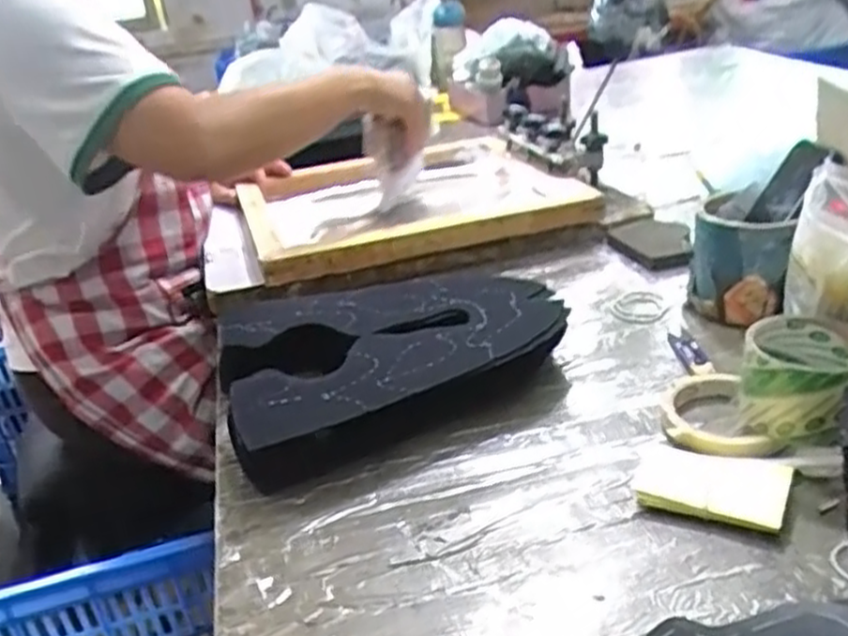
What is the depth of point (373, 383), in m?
0.656
